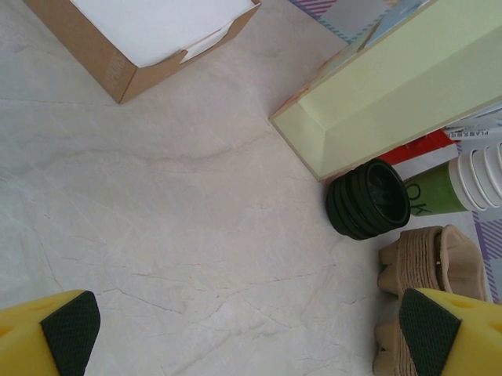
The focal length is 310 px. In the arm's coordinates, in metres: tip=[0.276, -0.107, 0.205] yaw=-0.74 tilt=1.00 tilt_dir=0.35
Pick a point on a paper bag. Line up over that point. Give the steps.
Paper bag: at (392, 94)
Going straight down, the gripper lands at: (105, 311)
Error right in the picture: about 0.198 m
Error up in the picture: about 0.194 m
Picture right, in the arm's axes = (cos(yaw), sin(yaw)) = (cos(-0.74), sin(-0.74)) = (0.738, -0.674)
Picture up, in the arm's axes = (-sin(yaw), cos(yaw)) = (0.674, 0.738)
Move = error right * picture right + error up * picture up = 0.198 * (0.738, -0.674) + 0.194 * (0.674, 0.738) = (0.277, 0.010) m
New position = tip + move = (0.276, -0.107) + (0.277, 0.010) = (0.553, -0.097) m
Length of the move = sqrt(0.277^2 + 0.010^2) = 0.277 m
Lined up already (within 0.02 m)? 0.277 >= 0.02, so no
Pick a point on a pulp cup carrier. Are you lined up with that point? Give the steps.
Pulp cup carrier: at (427, 262)
Going straight down, the gripper lands at: (105, 311)
Error right in the picture: about 0.332 m
Error up in the picture: about 0.053 m
Picture right, in the arm's axes = (cos(yaw), sin(yaw)) = (cos(-0.74), sin(-0.74)) = (0.738, -0.674)
Picture up, in the arm's axes = (-sin(yaw), cos(yaw)) = (0.674, 0.738)
Move = error right * picture right + error up * picture up = 0.332 * (0.738, -0.674) + 0.053 * (0.674, 0.738) = (0.281, -0.185) m
New position = tip + move = (0.276, -0.107) + (0.281, -0.185) = (0.557, -0.292) m
Length of the move = sqrt(0.281^2 + (-0.185)^2) = 0.336 m
Lined up (within 0.02 m)? 0.336 >= 0.02, so no
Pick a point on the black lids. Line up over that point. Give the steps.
Black lids: at (369, 198)
Going straight down, the gripper lands at: (105, 311)
Error right in the picture: about 0.249 m
Error up in the picture: about 0.120 m
Picture right, in the arm's axes = (cos(yaw), sin(yaw)) = (cos(-0.74), sin(-0.74)) = (0.738, -0.674)
Picture up, in the arm's axes = (-sin(yaw), cos(yaw)) = (0.674, 0.738)
Move = error right * picture right + error up * picture up = 0.249 * (0.738, -0.674) + 0.120 * (0.674, 0.738) = (0.265, -0.079) m
New position = tip + move = (0.276, -0.107) + (0.265, -0.079) = (0.541, -0.186) m
Length of the move = sqrt(0.265^2 + (-0.079)^2) = 0.277 m
Lined up already (within 0.02 m)? 0.277 >= 0.02, so no
